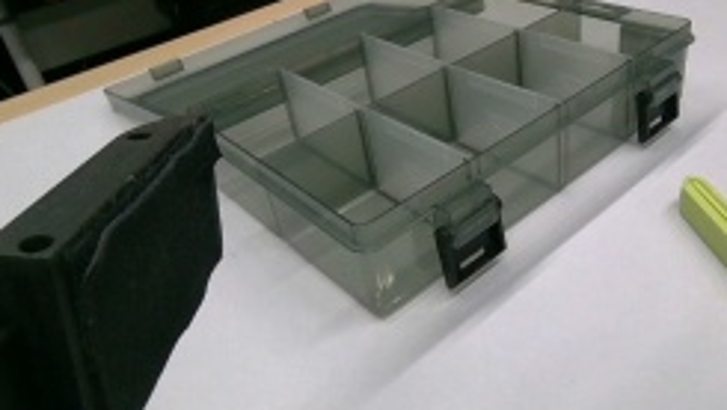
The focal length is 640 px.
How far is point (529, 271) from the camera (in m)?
0.225
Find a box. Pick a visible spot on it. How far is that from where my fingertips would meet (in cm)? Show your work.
Where the fingertips would meet: at (500, 182), depth ≈ 11.2 cm
Box: at (357, 155), depth ≈ 26.7 cm
Ahead = object depth − fingertip depth = 26.7 − 11.2 = 15.5 cm
Right of the fingertips ≈ -4.5 cm
Down from the fingertips ≈ -0.2 cm
Total distance = √(ahead² + right² + down²) = √(15.5² + (-4.5)² + (-0.2)²) = 16.1 cm
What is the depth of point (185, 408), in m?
0.189
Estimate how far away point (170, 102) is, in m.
0.370
